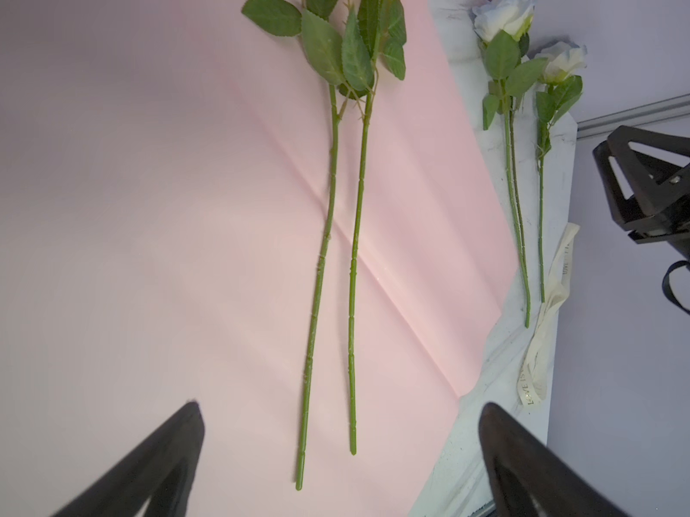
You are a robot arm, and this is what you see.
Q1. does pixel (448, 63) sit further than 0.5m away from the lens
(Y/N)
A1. N.

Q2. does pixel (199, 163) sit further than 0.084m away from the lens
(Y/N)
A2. Y.

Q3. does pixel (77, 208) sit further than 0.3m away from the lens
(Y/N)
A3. N.

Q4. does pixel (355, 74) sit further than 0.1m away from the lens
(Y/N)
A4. Y.

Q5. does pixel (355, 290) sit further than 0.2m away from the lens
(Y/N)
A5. Y.

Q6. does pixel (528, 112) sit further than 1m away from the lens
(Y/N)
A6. N.

